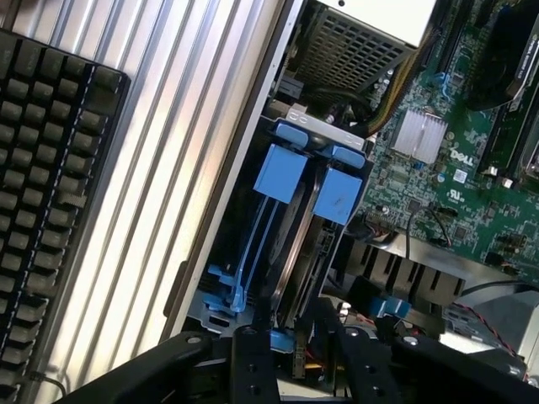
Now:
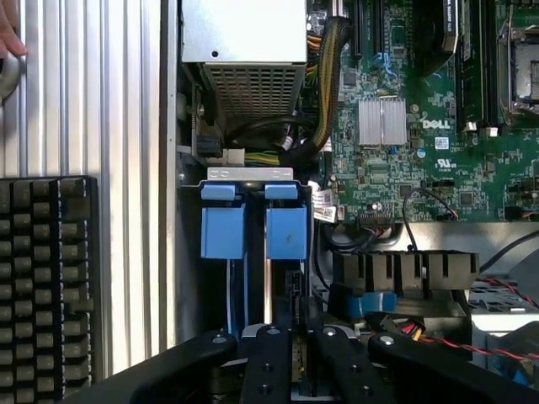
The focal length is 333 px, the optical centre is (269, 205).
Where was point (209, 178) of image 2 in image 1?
[287, 118]
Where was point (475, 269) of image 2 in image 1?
[458, 293]
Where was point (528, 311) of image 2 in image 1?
[485, 342]
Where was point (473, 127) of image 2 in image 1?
[494, 172]
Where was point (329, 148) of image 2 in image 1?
[373, 140]
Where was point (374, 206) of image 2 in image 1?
[384, 209]
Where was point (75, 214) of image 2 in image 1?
[99, 106]
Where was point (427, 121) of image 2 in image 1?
[456, 152]
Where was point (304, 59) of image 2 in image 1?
[417, 44]
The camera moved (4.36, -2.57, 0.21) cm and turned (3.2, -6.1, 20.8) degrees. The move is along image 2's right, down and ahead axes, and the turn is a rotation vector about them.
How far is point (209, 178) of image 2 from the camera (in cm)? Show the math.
Match in image 1: (287, 118)
Lens distortion: small
Without the rotation = (287, 118) rotated by (-3.2, 6.1, -20.8) degrees = (293, 130)
Shift in x = 293 - 209 = 84 px
Pixels from centre = 293 - 269 = 24 px
Depth = (focal length * move right - pixels from centre * move ahead) / shift = (333 * 4.36 - 24 * 0.21) / 84 = (1451.88 - 5.04) / 84 = 1446.84 / 84 = 17.2 cm
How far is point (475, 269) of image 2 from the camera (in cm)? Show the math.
Match in image 1: (458, 293)
Lens distortion: small
Without the rotation = (458, 293) rotated by (-3.2, 6.1, -20.8) degrees = (535, 234)
Shift in x = 535 - 475 = 60 px
Pixels from centre = 535 - 269 = 266 px
Depth = (focal length * move right - pixels from centre * move ahead) / shift = (333 * 4.36 - 266 * 0.21) / 60 = (1451.88 - 55.86) / 60 = 1396.02 / 60 = 23.3 cm
